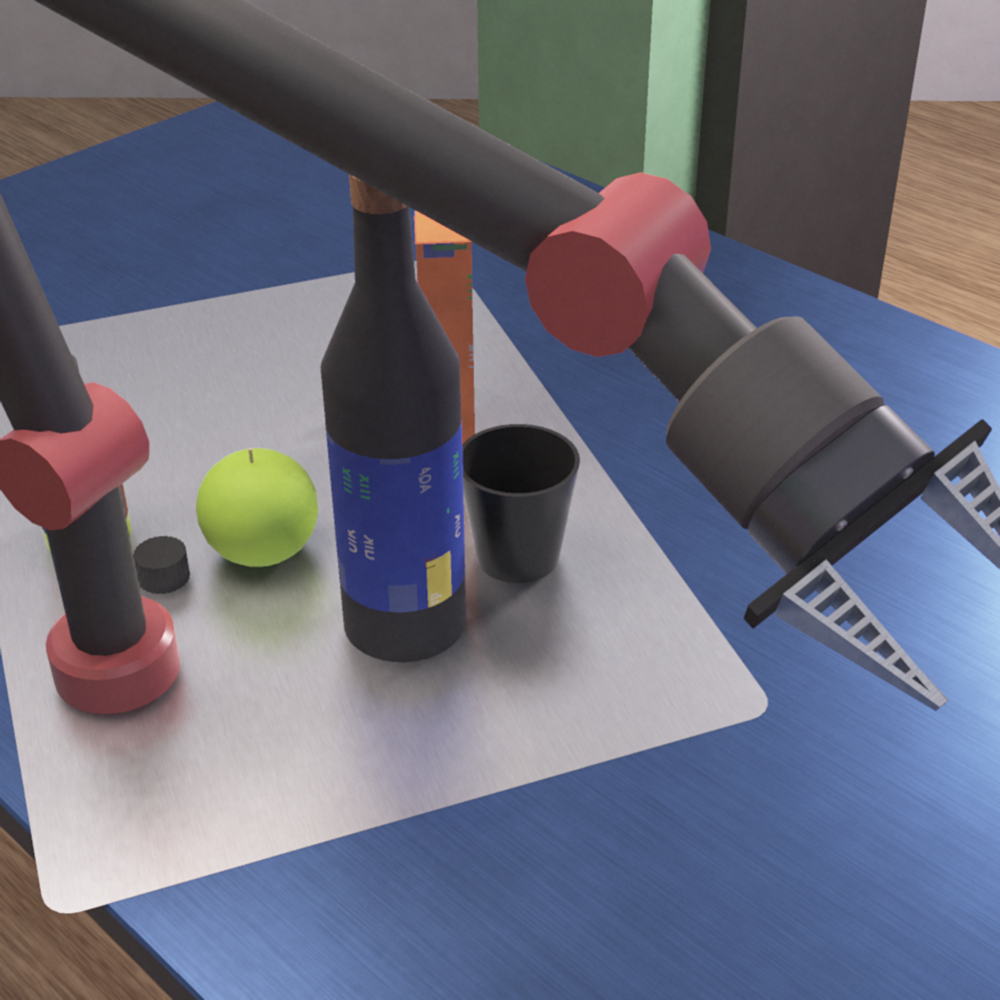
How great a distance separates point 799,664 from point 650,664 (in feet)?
0.291

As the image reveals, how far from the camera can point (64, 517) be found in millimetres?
797

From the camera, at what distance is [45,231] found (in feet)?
4.471

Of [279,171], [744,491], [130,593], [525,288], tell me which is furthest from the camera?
[279,171]

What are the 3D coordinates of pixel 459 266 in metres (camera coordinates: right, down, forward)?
(-0.025, -0.147, 0.967)

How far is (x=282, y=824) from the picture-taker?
823 millimetres

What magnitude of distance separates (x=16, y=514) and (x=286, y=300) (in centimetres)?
32.2

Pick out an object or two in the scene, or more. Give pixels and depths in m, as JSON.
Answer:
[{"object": "cap", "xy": [161, 564], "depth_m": 0.963}, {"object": "bottle", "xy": [394, 448], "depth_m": 0.826}]

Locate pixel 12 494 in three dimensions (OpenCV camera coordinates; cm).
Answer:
(-25.7, -0.3, 81.1)

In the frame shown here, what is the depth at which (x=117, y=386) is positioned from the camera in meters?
1.163

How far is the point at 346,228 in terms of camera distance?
136.4cm

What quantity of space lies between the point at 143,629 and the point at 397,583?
0.490ft

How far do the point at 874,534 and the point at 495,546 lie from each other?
0.256m

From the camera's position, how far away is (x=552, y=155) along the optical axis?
6.756ft

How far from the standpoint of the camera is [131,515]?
1037mm

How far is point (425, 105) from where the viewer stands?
25.02 inches

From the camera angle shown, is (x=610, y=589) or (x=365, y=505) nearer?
(x=365, y=505)

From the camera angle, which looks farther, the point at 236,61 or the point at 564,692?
the point at 564,692
